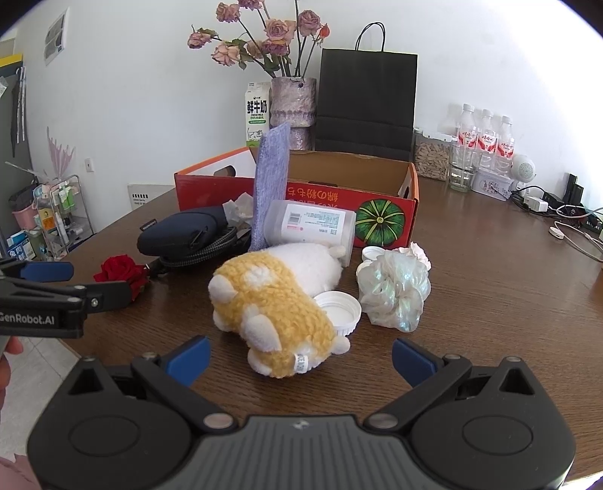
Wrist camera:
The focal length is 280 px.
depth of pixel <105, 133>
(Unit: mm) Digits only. 1038
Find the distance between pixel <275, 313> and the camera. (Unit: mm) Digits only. 161
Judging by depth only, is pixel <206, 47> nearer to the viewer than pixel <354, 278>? No.
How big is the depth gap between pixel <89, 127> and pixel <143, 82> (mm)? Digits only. 204
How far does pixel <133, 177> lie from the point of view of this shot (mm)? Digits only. 1128
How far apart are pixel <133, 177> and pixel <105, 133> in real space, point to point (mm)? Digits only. 318
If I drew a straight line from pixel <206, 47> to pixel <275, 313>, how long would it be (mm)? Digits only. 1037
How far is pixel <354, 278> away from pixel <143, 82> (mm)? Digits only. 1218
